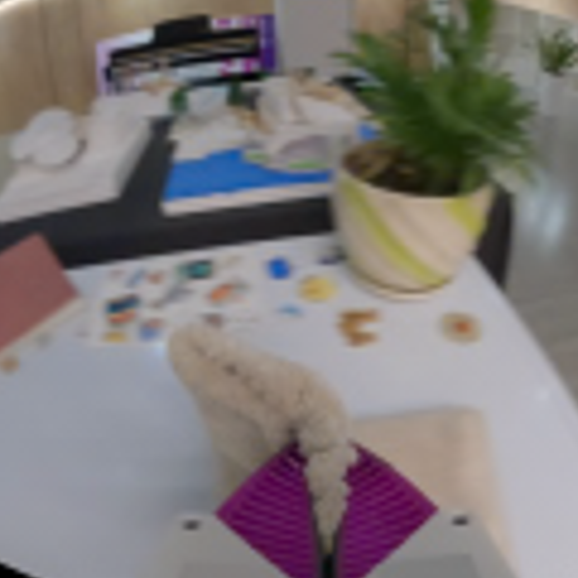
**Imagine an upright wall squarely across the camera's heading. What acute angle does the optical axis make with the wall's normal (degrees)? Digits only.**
40

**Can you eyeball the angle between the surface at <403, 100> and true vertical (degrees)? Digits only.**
21

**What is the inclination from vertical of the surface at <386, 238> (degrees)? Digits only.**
5

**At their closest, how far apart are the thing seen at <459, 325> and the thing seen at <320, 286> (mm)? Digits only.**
131

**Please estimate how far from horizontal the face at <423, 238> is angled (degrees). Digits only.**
86

